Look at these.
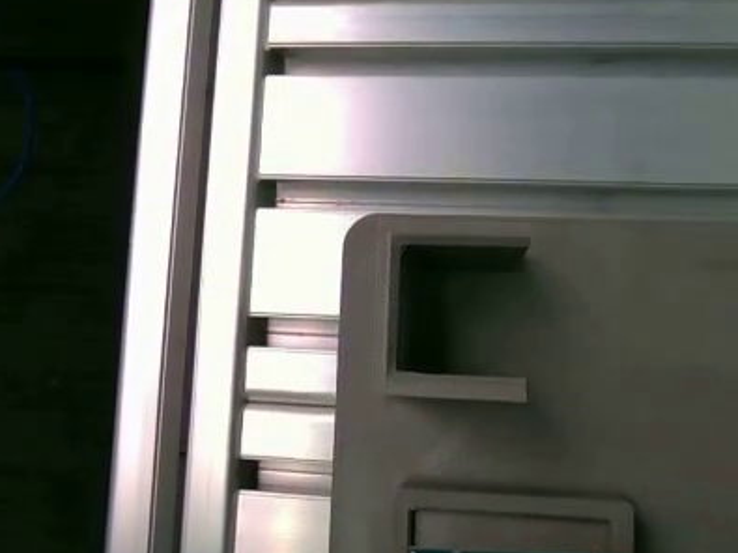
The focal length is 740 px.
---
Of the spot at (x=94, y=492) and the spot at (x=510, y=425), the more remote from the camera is the spot at (x=94, y=492).
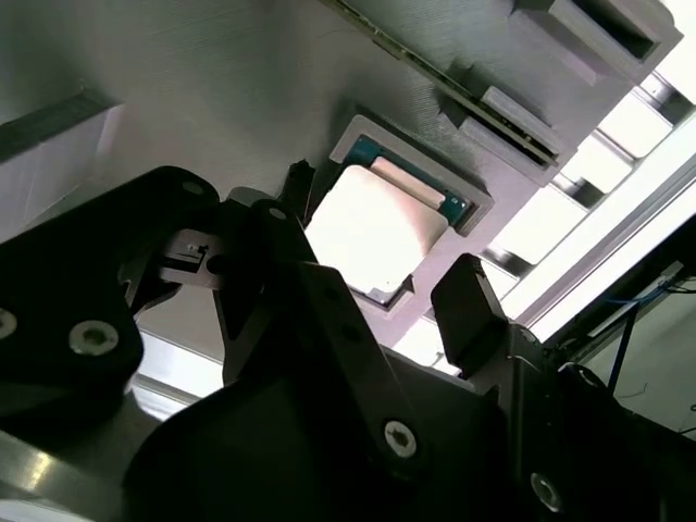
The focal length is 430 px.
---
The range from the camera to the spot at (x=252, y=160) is 153 mm.
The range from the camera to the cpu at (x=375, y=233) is 152 mm.
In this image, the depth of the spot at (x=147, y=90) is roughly 141 mm.
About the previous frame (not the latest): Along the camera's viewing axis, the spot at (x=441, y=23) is 212 mm out.
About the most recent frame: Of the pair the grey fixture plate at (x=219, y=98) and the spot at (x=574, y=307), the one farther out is the spot at (x=574, y=307).
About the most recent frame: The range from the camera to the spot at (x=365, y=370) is 74 mm.
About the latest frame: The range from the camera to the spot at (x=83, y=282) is 70 mm.
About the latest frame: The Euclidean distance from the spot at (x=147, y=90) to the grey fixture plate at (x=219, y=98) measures 24 mm.
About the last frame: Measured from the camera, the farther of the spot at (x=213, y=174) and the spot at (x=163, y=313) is the spot at (x=163, y=313).
